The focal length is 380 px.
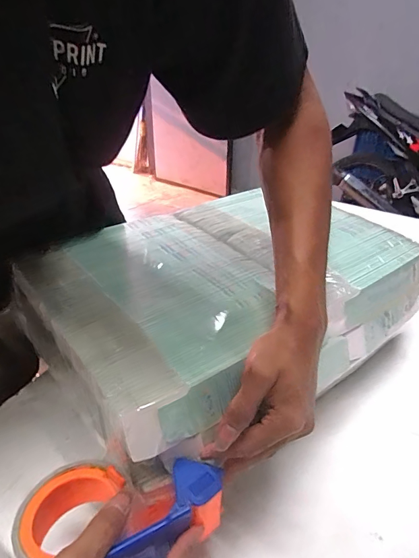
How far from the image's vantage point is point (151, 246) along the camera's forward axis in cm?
50.1

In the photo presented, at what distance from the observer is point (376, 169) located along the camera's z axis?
85.03 inches

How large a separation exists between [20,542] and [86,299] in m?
0.21

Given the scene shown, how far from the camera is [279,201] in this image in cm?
37.0

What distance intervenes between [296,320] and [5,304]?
1.191ft

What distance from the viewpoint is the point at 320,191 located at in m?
0.36

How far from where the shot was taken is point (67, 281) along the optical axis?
0.43 meters

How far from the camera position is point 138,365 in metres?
0.32

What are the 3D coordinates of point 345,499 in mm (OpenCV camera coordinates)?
(150, 243, 398)

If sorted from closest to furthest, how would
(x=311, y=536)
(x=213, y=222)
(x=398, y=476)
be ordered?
(x=311, y=536) → (x=398, y=476) → (x=213, y=222)

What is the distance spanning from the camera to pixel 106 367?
12.51 inches

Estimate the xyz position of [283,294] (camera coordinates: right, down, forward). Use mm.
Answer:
(69, 14, 341)

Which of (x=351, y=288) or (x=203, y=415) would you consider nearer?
(x=203, y=415)

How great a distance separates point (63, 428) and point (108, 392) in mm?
221

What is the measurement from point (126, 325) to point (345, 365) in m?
0.26

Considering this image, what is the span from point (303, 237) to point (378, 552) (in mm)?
318

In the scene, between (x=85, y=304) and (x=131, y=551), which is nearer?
(x=131, y=551)

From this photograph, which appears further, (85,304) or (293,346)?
(85,304)

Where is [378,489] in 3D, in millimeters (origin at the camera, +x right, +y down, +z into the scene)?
(189, 236, 404)

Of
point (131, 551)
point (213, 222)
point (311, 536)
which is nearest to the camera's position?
point (131, 551)

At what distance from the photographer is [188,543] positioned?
0.28m

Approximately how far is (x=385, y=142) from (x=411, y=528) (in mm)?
2159

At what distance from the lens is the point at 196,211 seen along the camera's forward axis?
0.61 meters
